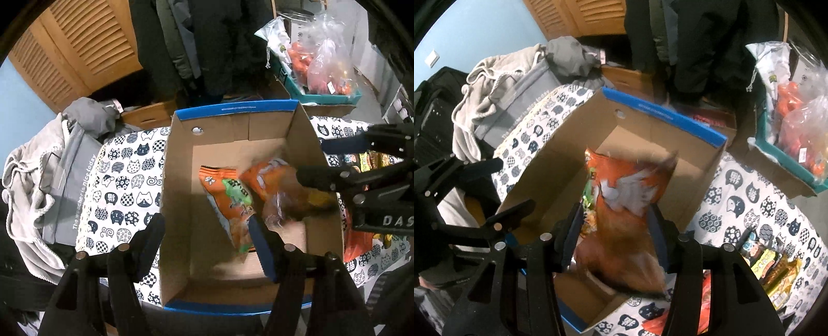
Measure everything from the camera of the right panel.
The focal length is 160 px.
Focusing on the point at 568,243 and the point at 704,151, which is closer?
the point at 568,243

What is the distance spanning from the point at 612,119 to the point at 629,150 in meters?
0.076

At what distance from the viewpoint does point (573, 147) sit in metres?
0.288

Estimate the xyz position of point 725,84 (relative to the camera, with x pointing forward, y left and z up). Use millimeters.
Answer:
(376, -355, 271)

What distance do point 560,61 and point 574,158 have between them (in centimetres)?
55.8

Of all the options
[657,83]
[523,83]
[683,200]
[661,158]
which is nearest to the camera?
[683,200]

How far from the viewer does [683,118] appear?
0.641 ft

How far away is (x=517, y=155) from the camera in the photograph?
0.419 m

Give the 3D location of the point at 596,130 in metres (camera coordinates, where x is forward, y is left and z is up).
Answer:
(0.314, 0.039, 0.074)

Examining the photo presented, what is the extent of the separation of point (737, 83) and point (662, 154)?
0.370 m

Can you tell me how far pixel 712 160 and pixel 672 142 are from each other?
0.247 ft

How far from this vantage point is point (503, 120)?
417 mm

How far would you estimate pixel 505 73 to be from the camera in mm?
338

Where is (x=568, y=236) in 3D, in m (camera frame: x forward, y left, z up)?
(0.080, 0.026, -0.038)

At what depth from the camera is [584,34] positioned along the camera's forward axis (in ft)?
1.885

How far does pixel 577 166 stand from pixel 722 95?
2.307ft

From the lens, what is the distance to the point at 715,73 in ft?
1.230

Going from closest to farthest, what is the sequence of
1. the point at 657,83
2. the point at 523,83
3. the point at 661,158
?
the point at 661,158
the point at 523,83
the point at 657,83

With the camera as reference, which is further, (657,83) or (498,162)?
(657,83)

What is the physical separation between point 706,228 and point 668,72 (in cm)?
49.1

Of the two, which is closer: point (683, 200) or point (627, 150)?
point (683, 200)

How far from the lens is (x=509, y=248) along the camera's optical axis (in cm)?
6.6

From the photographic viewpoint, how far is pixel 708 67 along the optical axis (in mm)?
327
